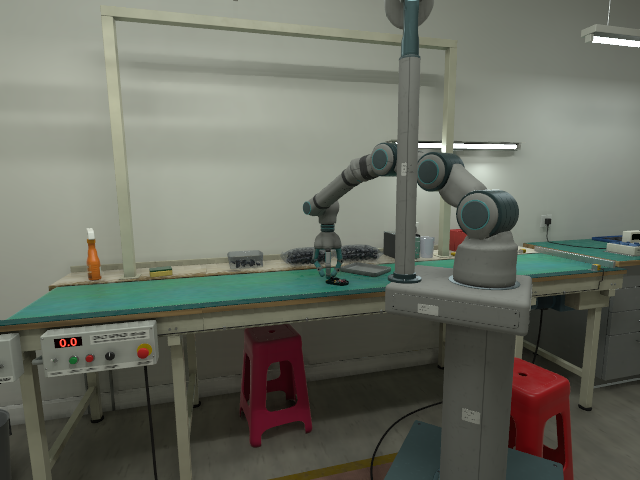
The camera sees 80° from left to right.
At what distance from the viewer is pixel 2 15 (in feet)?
5.428

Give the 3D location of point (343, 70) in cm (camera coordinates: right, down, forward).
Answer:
(12.8, -92.5, 207.3)

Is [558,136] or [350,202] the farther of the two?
[558,136]

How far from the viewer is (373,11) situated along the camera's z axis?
6.793 feet

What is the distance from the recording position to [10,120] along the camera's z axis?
1715 millimetres

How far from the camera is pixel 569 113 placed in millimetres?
2498

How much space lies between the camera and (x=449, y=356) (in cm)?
99.7

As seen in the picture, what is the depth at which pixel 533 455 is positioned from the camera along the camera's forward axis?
1211 millimetres

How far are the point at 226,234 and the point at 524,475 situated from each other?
1.605m

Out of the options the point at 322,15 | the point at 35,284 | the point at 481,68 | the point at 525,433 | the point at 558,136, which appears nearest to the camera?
the point at 525,433

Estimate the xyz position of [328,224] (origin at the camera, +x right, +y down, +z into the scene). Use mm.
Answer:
(35, -63, 1552)

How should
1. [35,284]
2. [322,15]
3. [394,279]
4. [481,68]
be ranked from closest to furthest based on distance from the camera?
[394,279] < [35,284] < [322,15] < [481,68]

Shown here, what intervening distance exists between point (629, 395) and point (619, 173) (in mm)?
1508

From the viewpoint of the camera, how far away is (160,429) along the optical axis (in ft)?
6.020

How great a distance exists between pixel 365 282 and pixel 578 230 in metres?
1.938

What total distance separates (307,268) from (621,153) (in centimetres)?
242.9

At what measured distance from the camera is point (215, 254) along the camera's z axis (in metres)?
2.033

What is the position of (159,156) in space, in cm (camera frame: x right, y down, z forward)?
(-80.1, -41.7, 189.5)

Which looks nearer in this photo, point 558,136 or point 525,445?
point 525,445

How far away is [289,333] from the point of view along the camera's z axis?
1.793 meters

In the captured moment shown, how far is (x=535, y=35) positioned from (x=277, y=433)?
2724mm

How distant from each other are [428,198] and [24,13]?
86.46 inches

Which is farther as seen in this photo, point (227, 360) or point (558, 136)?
point (558, 136)
